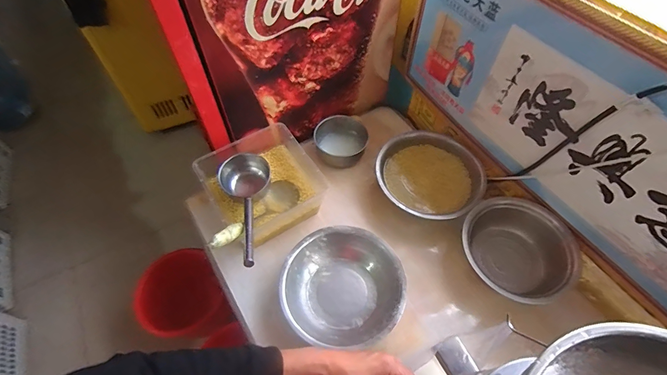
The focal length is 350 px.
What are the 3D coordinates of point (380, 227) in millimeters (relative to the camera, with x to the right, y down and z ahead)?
(146, 125, 1099)

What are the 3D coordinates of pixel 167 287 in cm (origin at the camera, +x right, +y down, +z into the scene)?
(-56.7, 34.3, 120.8)

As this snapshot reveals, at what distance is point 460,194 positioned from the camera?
1.079 m

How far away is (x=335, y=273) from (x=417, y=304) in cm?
23.3

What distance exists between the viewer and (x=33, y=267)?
61.95 inches

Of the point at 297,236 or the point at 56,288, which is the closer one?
the point at 297,236

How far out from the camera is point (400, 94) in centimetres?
141.8

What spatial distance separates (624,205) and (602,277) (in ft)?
0.772

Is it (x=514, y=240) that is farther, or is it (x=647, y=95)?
(x=514, y=240)

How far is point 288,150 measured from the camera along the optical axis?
3.659 ft

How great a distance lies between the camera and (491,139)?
1.060m

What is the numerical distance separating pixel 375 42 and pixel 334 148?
35.8cm

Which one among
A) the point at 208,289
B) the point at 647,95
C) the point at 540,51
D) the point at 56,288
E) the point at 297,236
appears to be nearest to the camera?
the point at 647,95

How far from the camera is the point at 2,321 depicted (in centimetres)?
132.4

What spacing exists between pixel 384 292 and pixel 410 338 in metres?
0.127

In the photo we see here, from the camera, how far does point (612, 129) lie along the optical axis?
75.3cm

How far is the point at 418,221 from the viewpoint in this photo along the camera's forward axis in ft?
3.485

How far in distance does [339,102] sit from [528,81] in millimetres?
585

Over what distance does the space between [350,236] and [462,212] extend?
0.327 meters

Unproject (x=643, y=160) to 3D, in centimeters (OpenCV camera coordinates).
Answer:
(64.2, -5.6, 73.2)

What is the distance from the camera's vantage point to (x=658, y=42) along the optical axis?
2.017 ft

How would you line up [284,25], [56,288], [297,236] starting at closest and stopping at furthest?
[284,25], [297,236], [56,288]

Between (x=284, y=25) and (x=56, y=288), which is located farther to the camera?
(x=56, y=288)
